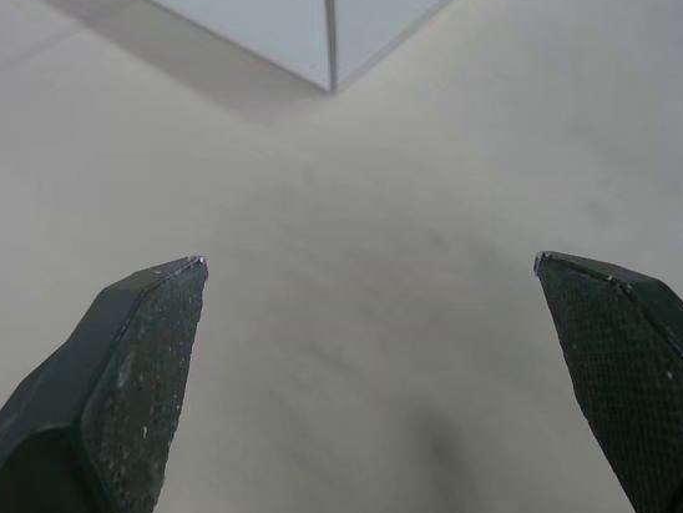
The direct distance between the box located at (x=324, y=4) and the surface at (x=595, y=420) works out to 0.161 m.
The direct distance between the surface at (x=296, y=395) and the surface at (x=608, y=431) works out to 0.081 m.
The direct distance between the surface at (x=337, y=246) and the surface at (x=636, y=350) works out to 0.106 m.
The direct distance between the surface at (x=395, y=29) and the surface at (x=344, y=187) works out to 0.097 m.
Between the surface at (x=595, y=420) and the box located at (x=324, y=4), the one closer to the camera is the surface at (x=595, y=420).
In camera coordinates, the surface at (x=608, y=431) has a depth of 0.078 m.
